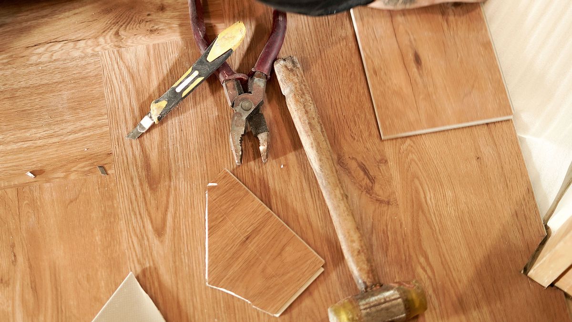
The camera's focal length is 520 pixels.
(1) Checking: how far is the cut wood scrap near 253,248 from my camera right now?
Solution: Around 56.9 centimetres
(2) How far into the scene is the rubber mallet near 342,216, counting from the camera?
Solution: Around 53.3 centimetres
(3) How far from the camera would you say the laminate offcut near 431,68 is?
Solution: Around 61.4 centimetres
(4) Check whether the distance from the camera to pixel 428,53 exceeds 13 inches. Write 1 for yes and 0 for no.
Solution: 1
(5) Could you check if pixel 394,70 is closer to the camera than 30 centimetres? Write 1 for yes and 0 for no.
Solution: 0
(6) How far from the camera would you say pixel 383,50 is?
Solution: Around 61.7 centimetres
